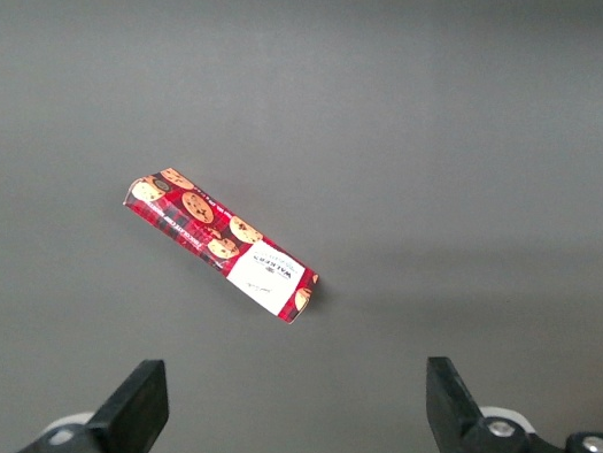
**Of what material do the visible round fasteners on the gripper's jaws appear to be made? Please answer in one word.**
Metal

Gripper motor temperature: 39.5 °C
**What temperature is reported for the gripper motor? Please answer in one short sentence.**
The reported gripper motor temperature is 39.5 °C.

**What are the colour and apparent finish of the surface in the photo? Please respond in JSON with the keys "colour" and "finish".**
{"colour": "grey", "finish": "plain"}

**From the cookie pack @ (221,246), how far is the spot at (152,174)?**
13 centimeters.

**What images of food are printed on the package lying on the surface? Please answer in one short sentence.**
The package is printed with images of round cookies.

